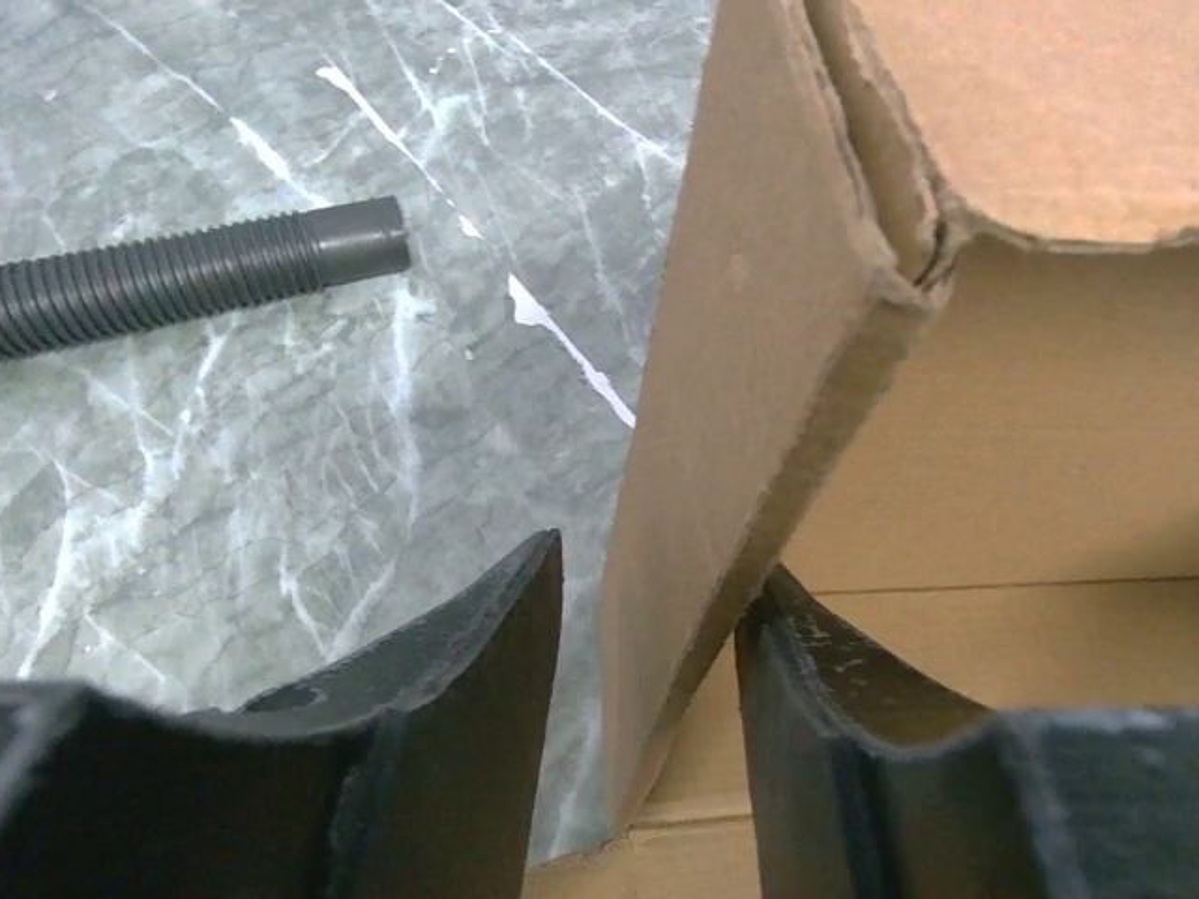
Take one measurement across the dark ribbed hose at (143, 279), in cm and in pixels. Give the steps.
Actual span ≈ 2.5 cm
Edge pixels: (137, 241), (152, 330)
Span in pixels = √((152 − 137)² + (330 − 241)²) = 90 px
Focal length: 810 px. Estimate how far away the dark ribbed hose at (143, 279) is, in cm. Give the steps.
Distance = focal length × actual span ÷ span in pixels = 810 × 2.5 ÷ 90 = 22.5 cm
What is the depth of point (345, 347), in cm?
24.8
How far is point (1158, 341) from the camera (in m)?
0.15
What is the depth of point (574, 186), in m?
0.29
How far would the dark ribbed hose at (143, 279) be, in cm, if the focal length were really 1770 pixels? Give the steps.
Distance = focal length × actual span ÷ span in pixels = 1770 × 2.5 ÷ 90 = 49.2 cm
